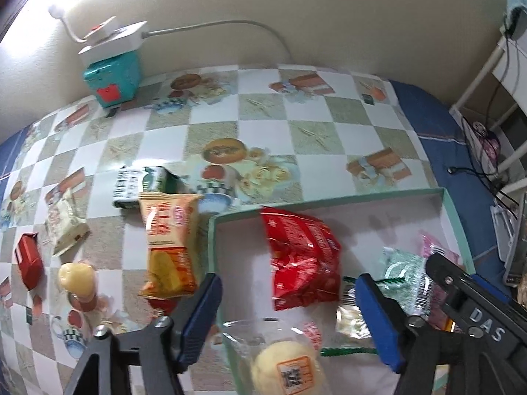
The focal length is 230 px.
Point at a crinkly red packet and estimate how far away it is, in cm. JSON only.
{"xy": [302, 259], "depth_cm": 18.0}
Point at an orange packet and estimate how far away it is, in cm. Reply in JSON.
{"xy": [170, 241], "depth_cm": 16.6}
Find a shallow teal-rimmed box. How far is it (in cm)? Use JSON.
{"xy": [455, 220], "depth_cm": 23.9}
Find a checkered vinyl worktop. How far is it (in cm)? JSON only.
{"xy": [251, 131], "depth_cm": 26.8}
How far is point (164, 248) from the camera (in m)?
0.163
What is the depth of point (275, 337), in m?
0.170
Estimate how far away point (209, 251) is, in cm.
17.6
